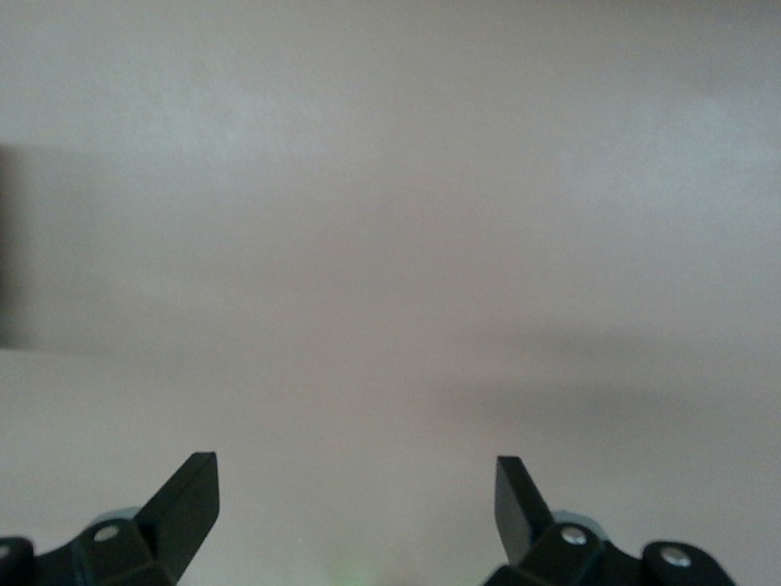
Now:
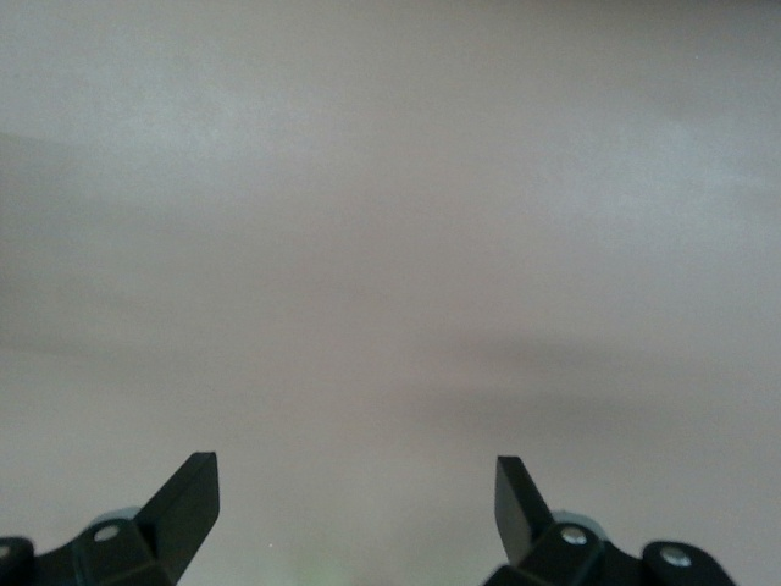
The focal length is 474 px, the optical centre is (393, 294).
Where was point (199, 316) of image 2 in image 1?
[223, 316]
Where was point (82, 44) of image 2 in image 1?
[102, 54]
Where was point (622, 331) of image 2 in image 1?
[654, 320]
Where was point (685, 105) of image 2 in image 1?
[717, 79]
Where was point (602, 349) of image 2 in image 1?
[632, 340]
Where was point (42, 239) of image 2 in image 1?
[72, 246]
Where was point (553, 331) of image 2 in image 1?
[580, 322]
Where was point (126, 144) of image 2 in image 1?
[146, 150]
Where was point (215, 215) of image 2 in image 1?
[234, 216]
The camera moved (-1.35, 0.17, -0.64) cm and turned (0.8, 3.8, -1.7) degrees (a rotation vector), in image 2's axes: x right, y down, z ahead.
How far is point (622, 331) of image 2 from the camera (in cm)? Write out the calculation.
Match in image 1: (654, 320)
Lens distortion: small
Corrected for the turn = (654, 320) rotated by (-0.8, -3.8, 1.7) degrees = (614, 333)
Disparity in x = 614 - 622 = -8 px, too small to triangulate
Estimated depth ≈ 60.1 cm
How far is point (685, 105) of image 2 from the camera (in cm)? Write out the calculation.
Match in image 1: (717, 79)
Lens distortion: small
Corrected for the turn = (717, 79) rotated by (-0.8, -3.8, 1.7) degrees = (677, 104)
Disparity in x = 677 - 685 = -8 px, too small to triangulate
Estimated depth ≈ 55.6 cm
